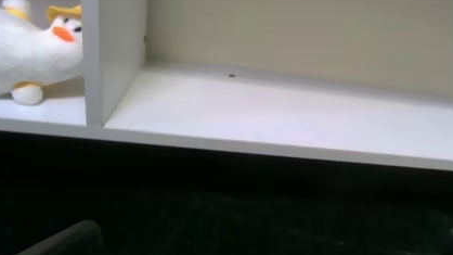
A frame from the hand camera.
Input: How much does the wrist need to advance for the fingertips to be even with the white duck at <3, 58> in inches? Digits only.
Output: 8.1
